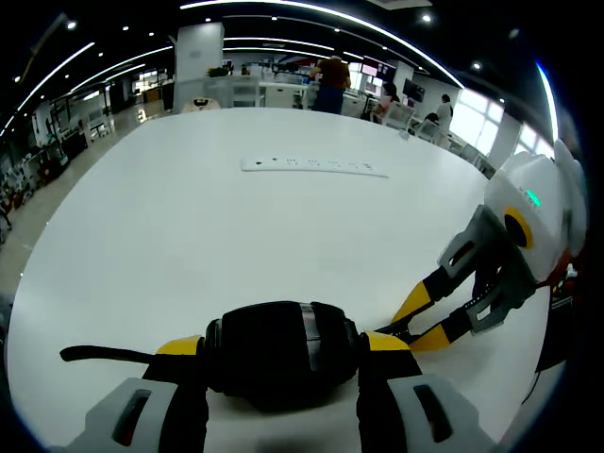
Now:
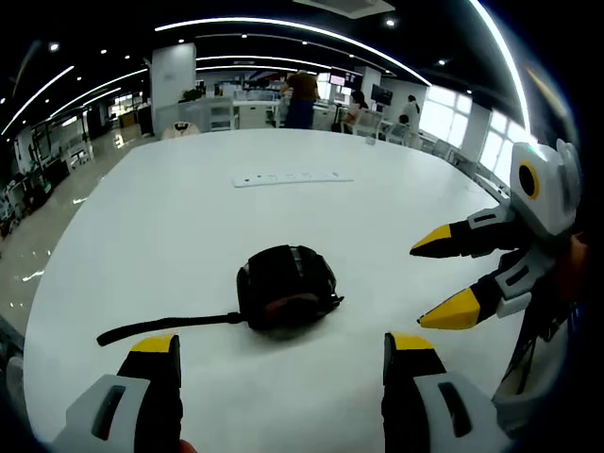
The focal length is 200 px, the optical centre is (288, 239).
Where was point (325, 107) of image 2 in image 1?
[355, 96]
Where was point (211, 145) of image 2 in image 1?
[228, 122]
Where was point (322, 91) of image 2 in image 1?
[353, 80]
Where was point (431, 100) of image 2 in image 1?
[463, 103]
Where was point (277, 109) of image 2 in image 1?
[306, 94]
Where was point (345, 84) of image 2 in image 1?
[377, 75]
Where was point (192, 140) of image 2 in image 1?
[210, 115]
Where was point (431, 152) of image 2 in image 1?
[460, 155]
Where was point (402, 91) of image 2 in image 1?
[435, 89]
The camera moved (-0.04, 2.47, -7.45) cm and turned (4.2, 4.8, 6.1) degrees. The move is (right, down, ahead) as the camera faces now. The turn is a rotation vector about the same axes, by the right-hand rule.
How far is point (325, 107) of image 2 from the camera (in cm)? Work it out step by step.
Same point in image 1: (355, 96)
Lens distortion: too large to triangulate
Depth by eye ≈ 284.5 cm
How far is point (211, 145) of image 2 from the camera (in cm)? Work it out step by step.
Same point in image 1: (228, 122)
Lens distortion: too large to triangulate
Depth by eye ≈ 61.4 cm
